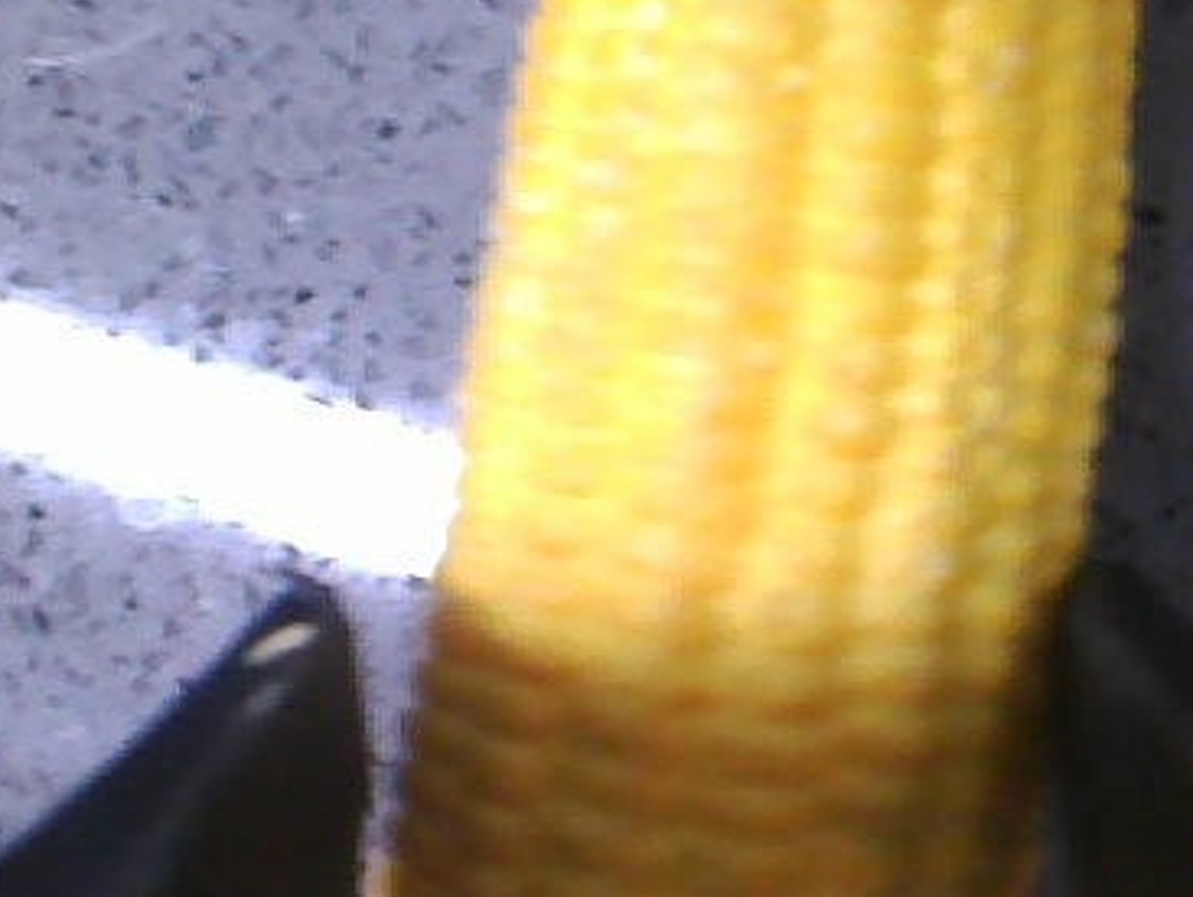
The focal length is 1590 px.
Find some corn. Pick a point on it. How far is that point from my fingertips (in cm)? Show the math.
Where the fingertips would meet: at (706, 690), depth ~ 11.7 cm
Corn: at (718, 830), depth ~ 10.7 cm
Forward = object depth - fingertip depth = 10.7 - 11.7 = -1.0 cm
Right of the fingertips ~ 0.1 cm
Down from the fingertips ~ 0.6 cm
Total distance = sqrt(forward**2 + right**2 + down**2) = sqrt((-1.0)**2 + 0.1**2 + 0.6**2) = 1.2 cm
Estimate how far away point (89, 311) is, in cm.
16.7
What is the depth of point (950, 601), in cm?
10.9
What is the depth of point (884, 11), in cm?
11.0
